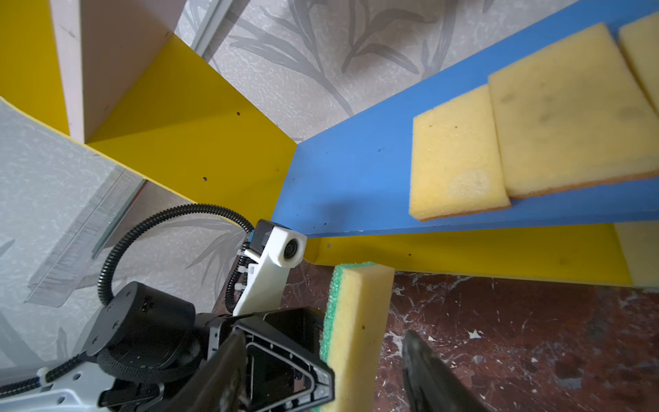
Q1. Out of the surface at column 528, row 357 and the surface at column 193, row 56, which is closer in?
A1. Looks like the surface at column 528, row 357.

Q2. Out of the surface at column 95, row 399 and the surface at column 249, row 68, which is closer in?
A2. Looks like the surface at column 95, row 399.

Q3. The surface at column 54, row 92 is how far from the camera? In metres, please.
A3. The depth is 0.257 m.

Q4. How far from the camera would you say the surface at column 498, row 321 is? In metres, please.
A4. It's about 0.260 m away.

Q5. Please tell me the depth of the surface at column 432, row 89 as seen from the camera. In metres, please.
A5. About 0.287 m.

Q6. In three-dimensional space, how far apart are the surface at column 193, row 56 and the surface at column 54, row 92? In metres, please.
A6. It's about 0.177 m.

